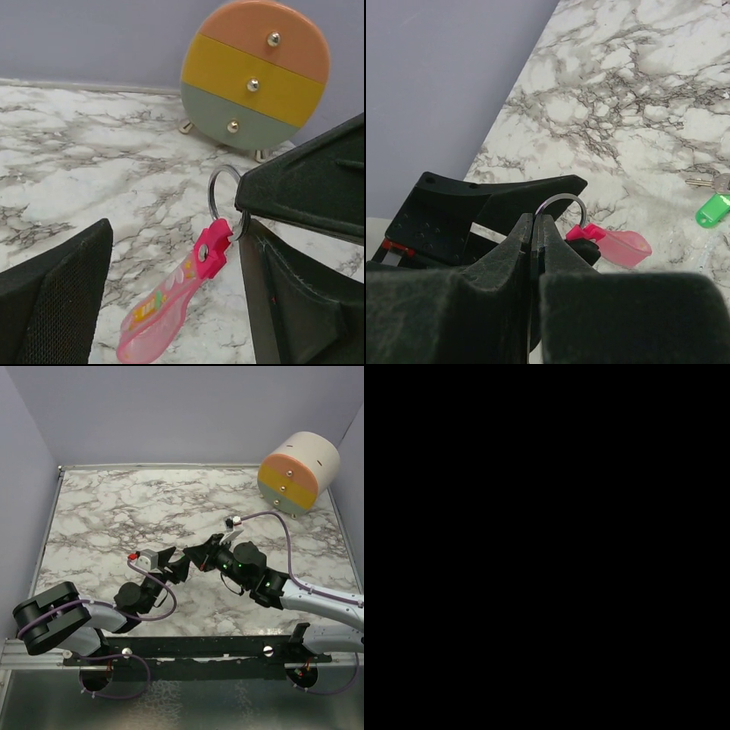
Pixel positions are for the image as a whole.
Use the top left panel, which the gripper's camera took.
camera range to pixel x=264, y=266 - 10.1cm
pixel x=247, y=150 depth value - 67.0cm
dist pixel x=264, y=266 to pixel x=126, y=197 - 35.5cm
